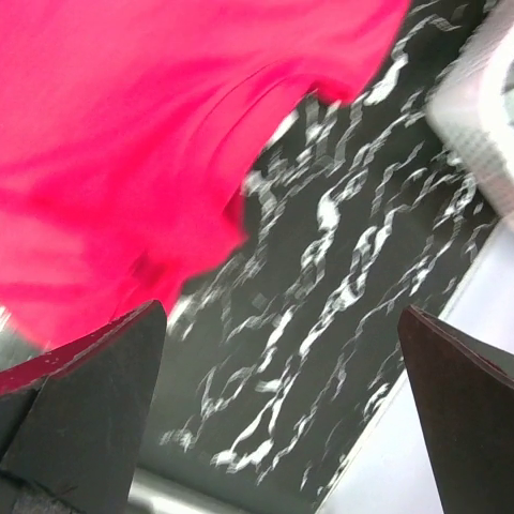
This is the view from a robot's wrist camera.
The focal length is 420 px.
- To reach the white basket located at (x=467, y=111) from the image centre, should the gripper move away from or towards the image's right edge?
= towards
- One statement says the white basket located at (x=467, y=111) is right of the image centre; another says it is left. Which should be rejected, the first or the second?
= the second
